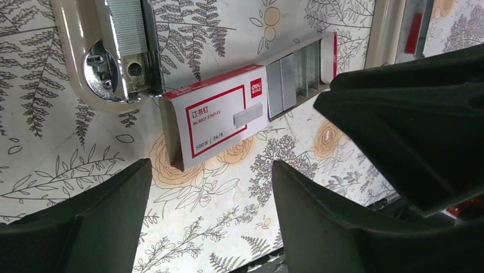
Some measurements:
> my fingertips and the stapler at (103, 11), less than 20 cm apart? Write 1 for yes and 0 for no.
1
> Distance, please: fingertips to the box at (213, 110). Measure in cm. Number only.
2.8
